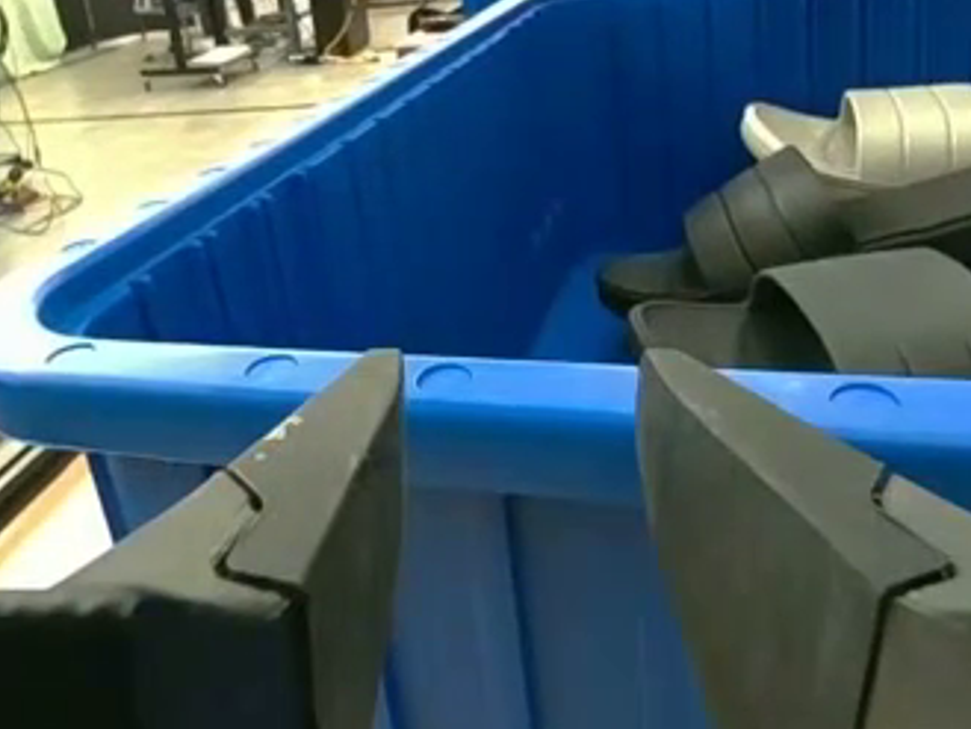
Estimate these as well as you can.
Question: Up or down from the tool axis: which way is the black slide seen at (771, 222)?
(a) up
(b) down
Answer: b

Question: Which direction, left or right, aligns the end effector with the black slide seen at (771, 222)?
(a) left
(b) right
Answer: b

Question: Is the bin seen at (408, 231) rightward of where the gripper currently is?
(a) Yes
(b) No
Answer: b

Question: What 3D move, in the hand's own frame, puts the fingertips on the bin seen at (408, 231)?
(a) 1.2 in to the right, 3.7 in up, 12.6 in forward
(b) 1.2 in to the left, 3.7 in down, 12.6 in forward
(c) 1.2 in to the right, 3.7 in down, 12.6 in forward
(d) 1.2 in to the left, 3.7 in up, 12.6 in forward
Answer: b

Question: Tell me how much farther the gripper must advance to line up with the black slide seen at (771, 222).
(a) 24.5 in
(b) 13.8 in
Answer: b

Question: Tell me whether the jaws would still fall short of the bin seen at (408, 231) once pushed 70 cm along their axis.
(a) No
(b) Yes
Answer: a

